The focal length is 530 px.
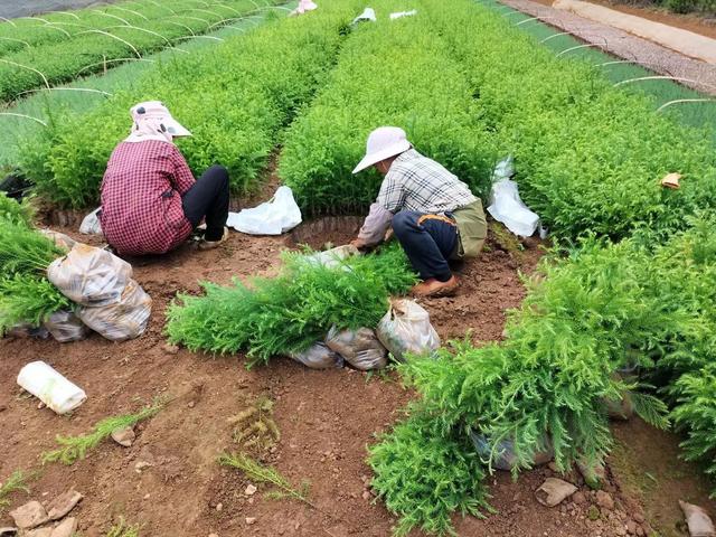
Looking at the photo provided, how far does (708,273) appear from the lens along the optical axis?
8.99 ft

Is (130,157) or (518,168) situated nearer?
(130,157)

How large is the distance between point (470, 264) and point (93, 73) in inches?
426

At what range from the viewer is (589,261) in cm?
265

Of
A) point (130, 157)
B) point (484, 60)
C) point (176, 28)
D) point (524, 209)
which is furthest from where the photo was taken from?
point (176, 28)

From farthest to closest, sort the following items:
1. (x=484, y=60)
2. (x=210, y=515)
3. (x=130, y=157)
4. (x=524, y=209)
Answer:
(x=484, y=60) > (x=524, y=209) > (x=130, y=157) > (x=210, y=515)

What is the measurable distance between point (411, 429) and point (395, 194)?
1.94m

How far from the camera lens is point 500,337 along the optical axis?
3.35m

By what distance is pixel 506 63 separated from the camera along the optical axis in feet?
24.9

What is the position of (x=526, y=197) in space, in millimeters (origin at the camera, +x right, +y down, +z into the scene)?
(1526, -644, 4844)

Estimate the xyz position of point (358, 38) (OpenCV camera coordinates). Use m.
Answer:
(0.01, -4.43, 10.29)

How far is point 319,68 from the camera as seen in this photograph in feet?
27.8

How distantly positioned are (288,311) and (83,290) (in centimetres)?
134

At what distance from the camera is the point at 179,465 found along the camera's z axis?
2625 millimetres

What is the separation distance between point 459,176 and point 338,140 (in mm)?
1121

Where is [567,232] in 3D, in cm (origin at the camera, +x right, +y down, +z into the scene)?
(167, -29, 425)

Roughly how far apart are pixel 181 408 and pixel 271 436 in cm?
55

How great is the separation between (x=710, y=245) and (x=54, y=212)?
17.3 ft

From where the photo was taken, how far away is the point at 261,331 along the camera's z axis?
3047mm

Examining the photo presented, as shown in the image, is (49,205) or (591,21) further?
(591,21)

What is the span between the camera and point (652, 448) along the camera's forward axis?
2561 millimetres

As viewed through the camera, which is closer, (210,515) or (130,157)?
(210,515)

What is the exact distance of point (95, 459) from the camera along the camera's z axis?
270 centimetres
